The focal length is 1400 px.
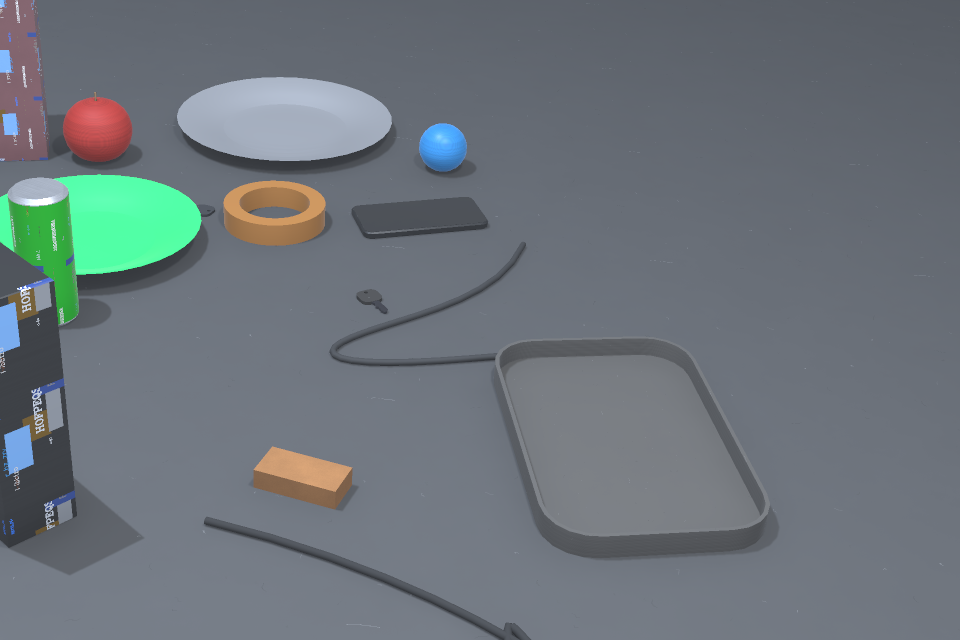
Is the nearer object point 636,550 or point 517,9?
point 636,550

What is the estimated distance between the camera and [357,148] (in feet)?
5.49

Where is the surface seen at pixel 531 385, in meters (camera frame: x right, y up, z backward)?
(0.047, -0.060, -1.285)

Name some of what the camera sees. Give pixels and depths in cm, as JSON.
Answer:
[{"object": "plate", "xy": [284, 119], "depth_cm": 176.6}, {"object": "phone", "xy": [418, 217], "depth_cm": 154.9}]

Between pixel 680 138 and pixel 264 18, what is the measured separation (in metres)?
0.68

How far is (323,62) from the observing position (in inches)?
77.03

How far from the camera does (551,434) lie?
4.005 feet

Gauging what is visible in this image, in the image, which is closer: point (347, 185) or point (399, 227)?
point (399, 227)

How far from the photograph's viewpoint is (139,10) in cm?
208.7

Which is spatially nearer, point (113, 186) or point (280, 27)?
point (113, 186)

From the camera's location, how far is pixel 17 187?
1.27m

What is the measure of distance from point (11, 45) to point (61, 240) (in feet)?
1.25

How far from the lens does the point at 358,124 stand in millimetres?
1758

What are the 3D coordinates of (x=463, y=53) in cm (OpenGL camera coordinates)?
(-2.4, 38.4, -202.6)

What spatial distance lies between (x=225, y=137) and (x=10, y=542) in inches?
29.97

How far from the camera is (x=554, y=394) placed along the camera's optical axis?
1275 millimetres

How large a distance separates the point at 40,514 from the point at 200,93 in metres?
0.84

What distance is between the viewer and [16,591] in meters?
1.01
